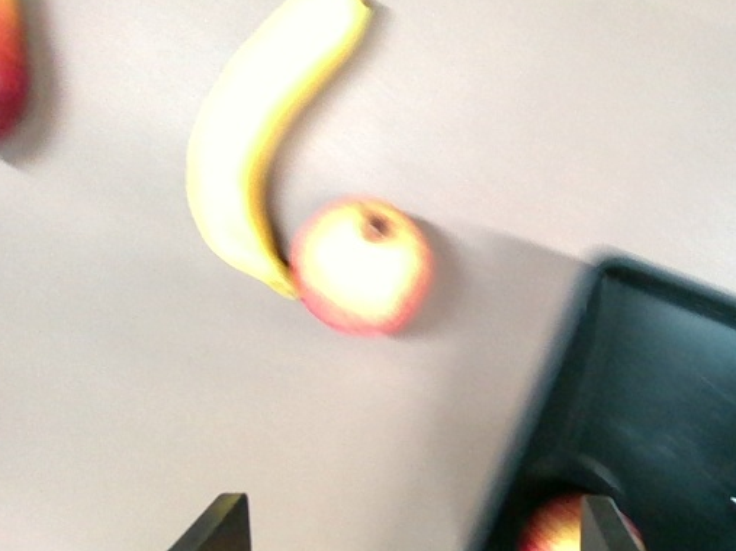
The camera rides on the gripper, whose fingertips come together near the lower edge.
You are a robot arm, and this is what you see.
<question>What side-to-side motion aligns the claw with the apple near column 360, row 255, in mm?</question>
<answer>Around 37 mm left.</answer>
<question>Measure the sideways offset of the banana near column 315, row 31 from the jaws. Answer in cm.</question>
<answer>Estimate: 6.7 cm left.</answer>
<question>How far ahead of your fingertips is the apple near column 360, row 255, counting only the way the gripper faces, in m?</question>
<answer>0.137 m in the pointing direction.</answer>
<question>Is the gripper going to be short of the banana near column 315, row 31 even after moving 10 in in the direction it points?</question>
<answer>no</answer>
